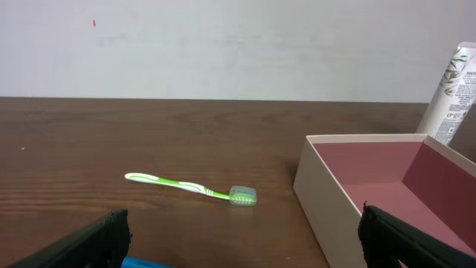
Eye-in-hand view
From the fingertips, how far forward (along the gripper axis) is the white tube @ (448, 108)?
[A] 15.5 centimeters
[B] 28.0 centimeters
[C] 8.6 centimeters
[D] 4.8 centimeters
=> B
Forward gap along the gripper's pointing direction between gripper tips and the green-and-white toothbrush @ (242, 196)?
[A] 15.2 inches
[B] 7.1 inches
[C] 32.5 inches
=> B
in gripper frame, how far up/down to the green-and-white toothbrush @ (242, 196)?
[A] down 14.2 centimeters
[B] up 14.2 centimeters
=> A
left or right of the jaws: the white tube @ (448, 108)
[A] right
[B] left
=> A
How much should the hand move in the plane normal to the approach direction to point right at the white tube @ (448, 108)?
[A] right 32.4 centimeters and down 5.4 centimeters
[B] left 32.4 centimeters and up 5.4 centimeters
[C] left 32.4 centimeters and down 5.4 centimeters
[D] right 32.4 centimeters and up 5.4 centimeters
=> A
